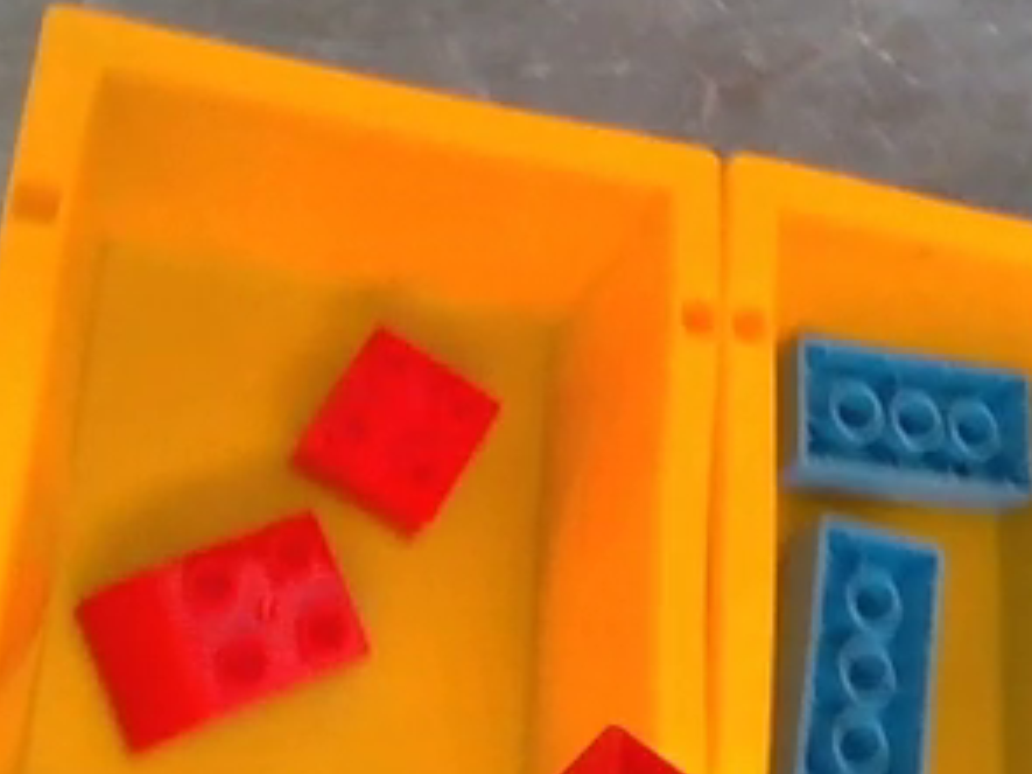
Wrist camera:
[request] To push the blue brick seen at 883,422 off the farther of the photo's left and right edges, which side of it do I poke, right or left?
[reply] Right
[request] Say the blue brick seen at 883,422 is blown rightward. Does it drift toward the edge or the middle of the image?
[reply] The edge
